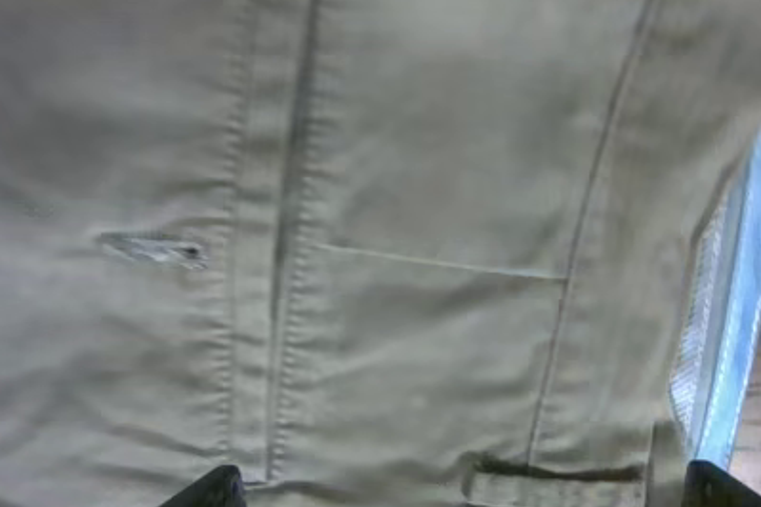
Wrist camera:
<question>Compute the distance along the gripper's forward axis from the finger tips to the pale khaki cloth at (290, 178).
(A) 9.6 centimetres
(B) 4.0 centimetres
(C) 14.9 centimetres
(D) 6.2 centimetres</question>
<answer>A</answer>
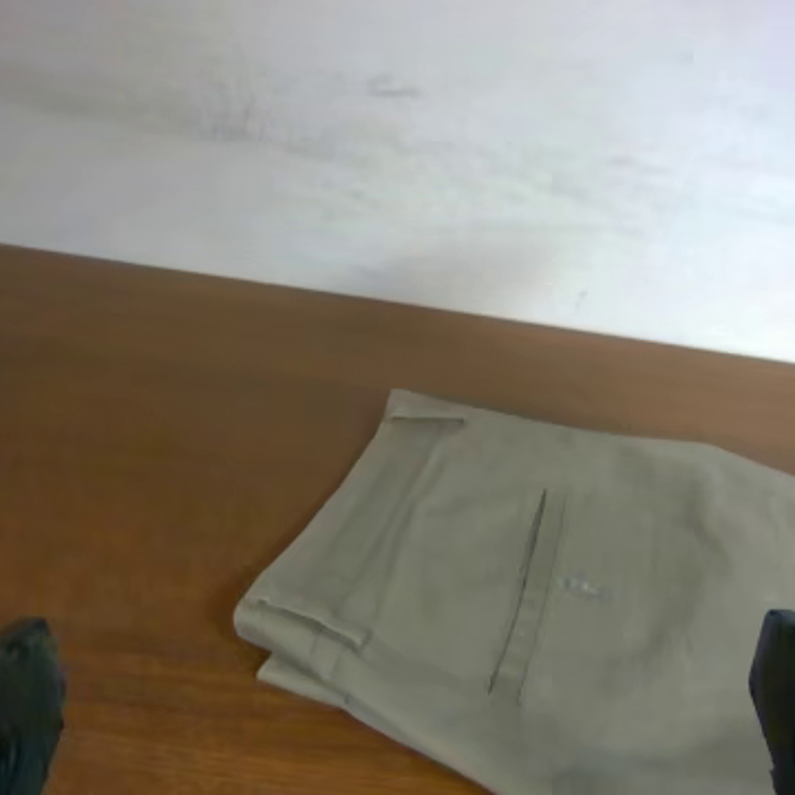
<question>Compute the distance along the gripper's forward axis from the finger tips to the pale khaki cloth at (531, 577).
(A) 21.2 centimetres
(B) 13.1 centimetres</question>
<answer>A</answer>
